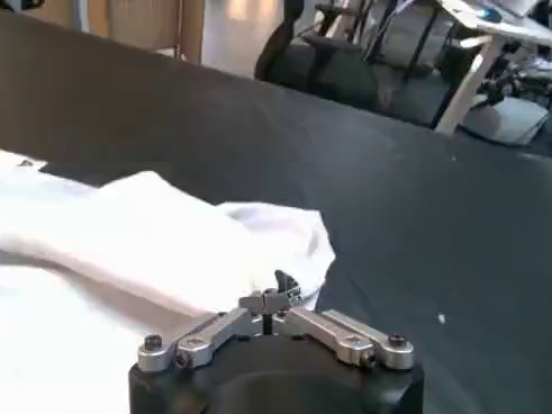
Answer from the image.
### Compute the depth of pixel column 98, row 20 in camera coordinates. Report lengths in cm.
That's 205.2 centimetres.

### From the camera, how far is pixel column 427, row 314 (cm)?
It's 30.6 centimetres away.

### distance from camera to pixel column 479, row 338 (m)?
Somewhere near 0.300 metres.

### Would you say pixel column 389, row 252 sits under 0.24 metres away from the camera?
nope

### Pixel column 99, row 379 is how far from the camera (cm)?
20.4 centimetres, roughly.

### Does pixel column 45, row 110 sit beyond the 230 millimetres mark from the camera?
yep

